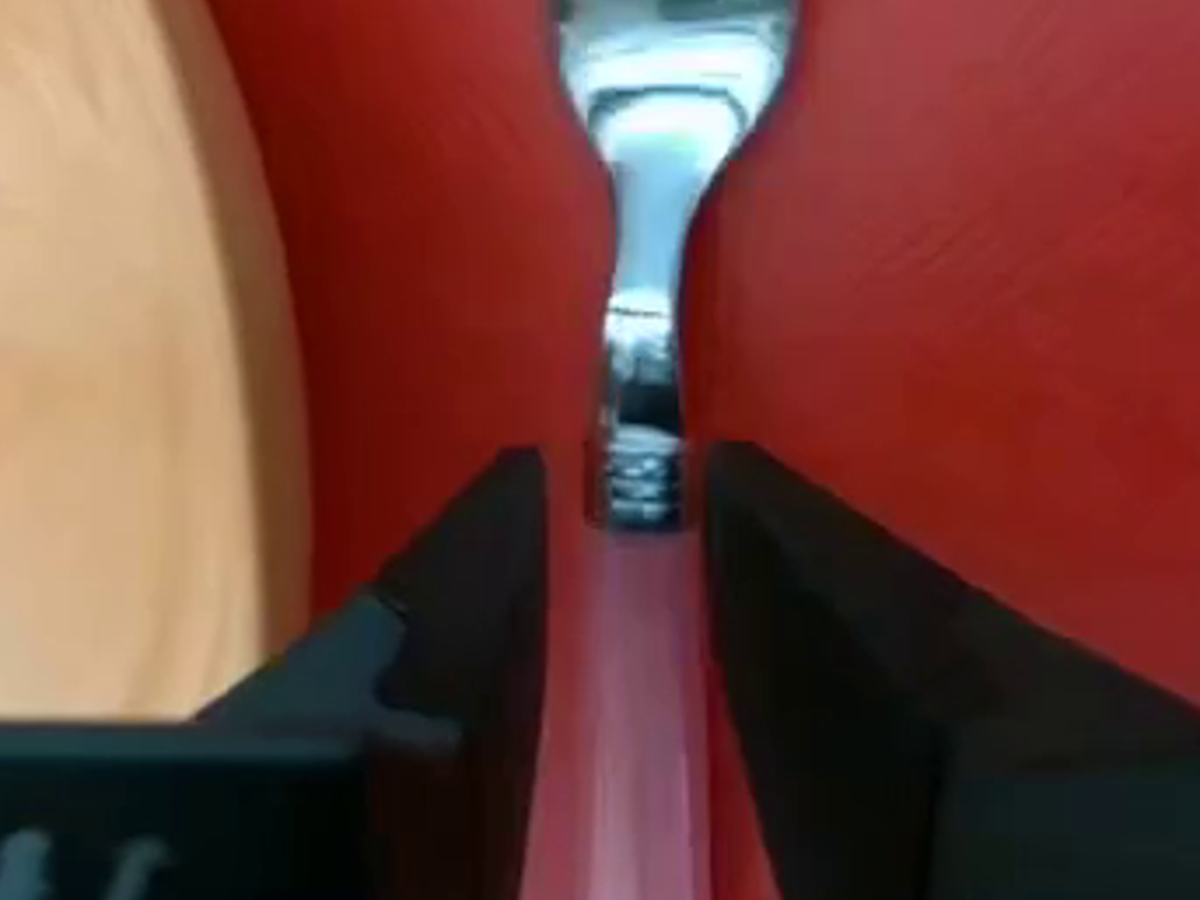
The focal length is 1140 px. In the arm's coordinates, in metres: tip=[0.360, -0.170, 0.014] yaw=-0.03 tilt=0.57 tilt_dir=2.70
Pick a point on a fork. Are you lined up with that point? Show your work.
Fork: pixel (634, 43)
Where the gripper would land: (638, 474)
Gap right in the picture ≈ -0.002 m
Gap up in the picture ≈ 0.043 m
Picture right, in the arm's axes = (cos(yaw), sin(yaw)) = (cos(-0.03), sin(-0.03)) = (1.000, -0.030)
Picture up, in the arm's axes = (-sin(yaw), cos(yaw)) = (0.030, 1.000)
Move = gap right × picture right + gap up × picture up = -0.002 × (1.000, -0.030) + 0.043 × (0.030, 1.000) = (-0.001, 0.043) m
New position = tip + move = (0.360, -0.170) + (-0.001, 0.043) = (0.359, -0.127) m
Distance to move = √((-0.001)² + 0.043²) = 0.043 m
Lined up (within 0.02 m)? 0.043 ≥ 0.02, so no
